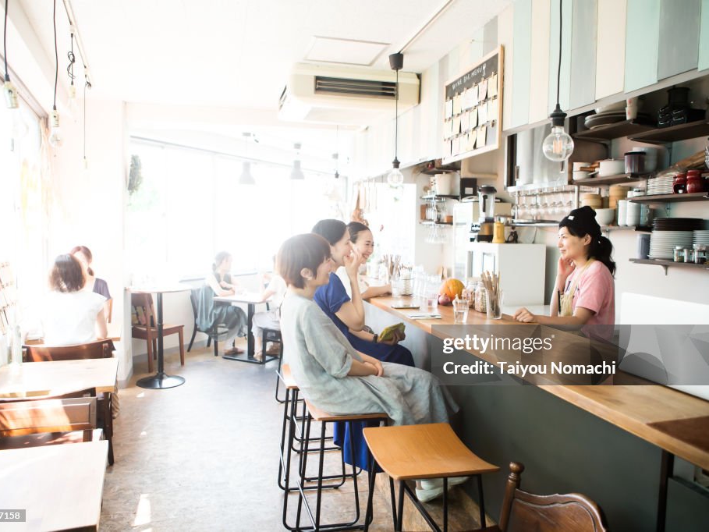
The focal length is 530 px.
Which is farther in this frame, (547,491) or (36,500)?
(547,491)

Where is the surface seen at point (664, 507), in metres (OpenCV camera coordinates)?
(0.93, 0.72, 1.60)

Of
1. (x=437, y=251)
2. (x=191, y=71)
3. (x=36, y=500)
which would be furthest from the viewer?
(x=437, y=251)

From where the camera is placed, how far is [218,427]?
431cm

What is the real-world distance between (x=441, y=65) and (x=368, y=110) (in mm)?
876

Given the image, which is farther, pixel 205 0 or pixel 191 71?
pixel 191 71

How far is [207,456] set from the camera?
12.3 feet

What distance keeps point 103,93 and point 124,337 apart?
253cm

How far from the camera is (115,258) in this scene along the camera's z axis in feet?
18.3

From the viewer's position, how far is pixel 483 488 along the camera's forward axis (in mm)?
2765

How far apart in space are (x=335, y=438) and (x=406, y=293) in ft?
4.34

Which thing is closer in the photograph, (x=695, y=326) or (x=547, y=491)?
(x=695, y=326)

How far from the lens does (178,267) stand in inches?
309

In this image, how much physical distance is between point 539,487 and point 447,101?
10.3 feet

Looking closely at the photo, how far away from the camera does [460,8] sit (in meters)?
3.43

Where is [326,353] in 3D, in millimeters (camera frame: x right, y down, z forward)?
(-130, 405, 2453)

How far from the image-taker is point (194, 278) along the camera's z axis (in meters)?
7.66

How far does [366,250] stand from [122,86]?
3.16 metres

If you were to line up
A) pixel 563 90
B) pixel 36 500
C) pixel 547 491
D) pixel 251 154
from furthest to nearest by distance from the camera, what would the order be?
pixel 251 154, pixel 563 90, pixel 547 491, pixel 36 500

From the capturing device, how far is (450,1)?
130 inches

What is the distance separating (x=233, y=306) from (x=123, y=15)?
157 inches

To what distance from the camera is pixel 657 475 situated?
163 cm

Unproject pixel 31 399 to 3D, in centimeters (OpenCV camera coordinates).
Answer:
(-135, 56, 221)
